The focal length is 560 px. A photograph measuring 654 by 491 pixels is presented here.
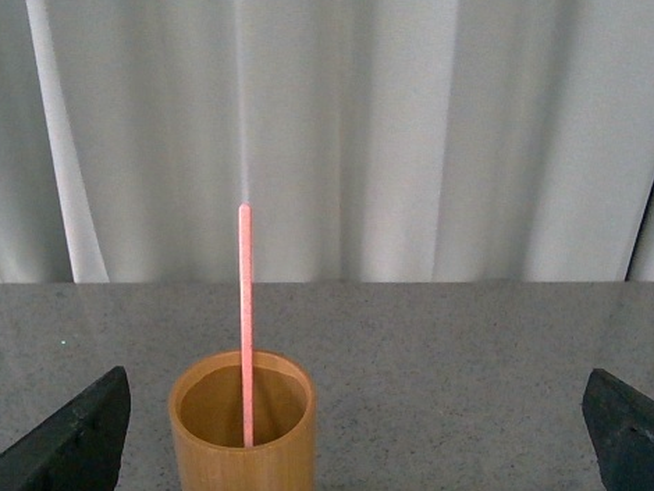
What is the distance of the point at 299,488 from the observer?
1.013ft

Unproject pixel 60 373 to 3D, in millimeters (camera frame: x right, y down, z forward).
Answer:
(-254, 122, 510)

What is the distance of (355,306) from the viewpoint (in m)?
0.62

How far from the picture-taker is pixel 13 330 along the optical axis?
0.57m

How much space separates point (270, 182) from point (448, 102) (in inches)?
7.78

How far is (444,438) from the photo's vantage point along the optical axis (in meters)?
0.45

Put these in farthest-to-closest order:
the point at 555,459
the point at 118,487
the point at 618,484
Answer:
the point at 555,459 → the point at 118,487 → the point at 618,484

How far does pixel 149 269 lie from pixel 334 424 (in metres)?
0.32

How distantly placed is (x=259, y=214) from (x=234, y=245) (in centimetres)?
7.1

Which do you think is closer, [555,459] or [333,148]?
[555,459]

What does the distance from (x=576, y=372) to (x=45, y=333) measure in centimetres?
53.2

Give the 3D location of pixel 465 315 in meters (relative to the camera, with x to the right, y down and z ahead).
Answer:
(0.149, 0.075, 0.604)

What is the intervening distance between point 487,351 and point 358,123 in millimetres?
268

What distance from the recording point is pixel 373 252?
655mm

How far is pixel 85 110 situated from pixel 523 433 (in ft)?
1.63

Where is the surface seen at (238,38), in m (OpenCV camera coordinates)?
(-0.081, -0.191, 0.509)

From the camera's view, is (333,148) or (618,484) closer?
(618,484)

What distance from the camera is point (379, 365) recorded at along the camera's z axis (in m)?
0.53

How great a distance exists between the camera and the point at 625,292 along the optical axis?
64.8 cm

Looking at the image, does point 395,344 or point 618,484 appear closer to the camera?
point 618,484

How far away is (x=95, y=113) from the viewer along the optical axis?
21.21 inches

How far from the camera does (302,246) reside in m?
0.64

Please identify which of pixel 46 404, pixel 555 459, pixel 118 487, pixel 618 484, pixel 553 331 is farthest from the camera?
pixel 553 331
